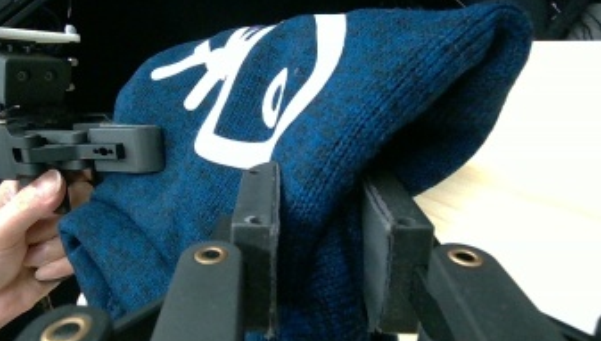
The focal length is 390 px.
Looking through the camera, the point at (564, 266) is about 277 millimeters away.
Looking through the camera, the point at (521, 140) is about 363 millimeters away.
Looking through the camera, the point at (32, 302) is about 263 millimeters away.
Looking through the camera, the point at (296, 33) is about 138 millimeters away.
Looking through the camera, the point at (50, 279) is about 255 millimeters away.
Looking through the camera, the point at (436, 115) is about 98 millimeters away.
